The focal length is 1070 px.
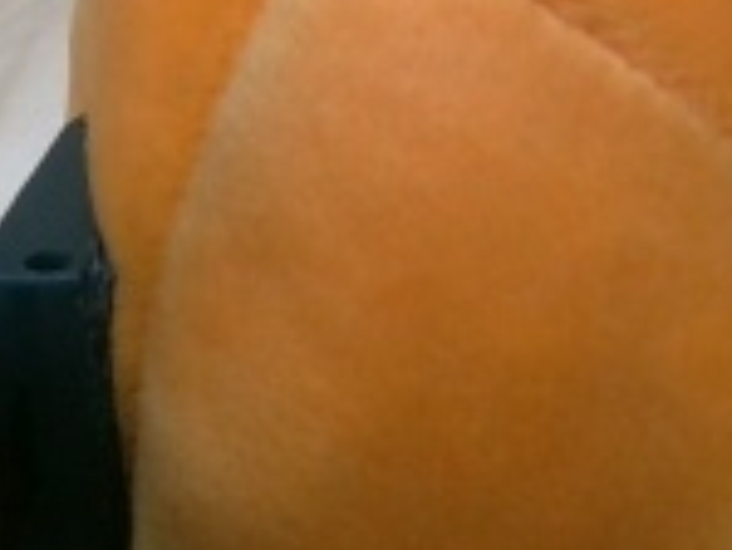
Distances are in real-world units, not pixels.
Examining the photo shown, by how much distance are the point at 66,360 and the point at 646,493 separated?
4.4 cm

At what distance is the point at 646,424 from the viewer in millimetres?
72

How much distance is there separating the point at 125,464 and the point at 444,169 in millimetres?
36

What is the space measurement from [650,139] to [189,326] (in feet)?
0.11

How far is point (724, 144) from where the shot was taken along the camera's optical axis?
0.07 m

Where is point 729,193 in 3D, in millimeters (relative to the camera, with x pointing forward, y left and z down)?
(73, -25, -6)

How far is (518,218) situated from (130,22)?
3.5 cm

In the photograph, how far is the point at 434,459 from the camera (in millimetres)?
72

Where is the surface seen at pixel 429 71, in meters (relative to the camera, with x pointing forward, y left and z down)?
(0.071, -0.004, -0.014)

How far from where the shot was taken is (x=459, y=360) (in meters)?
0.07

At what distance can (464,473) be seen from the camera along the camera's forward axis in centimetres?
7.2

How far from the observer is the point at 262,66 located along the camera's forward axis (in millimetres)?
74

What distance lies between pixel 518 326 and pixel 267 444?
19 millimetres

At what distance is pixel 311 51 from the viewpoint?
0.237ft

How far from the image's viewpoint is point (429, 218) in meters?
0.07

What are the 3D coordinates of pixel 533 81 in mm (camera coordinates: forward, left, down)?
(71, -11, -13)

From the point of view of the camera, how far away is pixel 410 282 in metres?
0.07
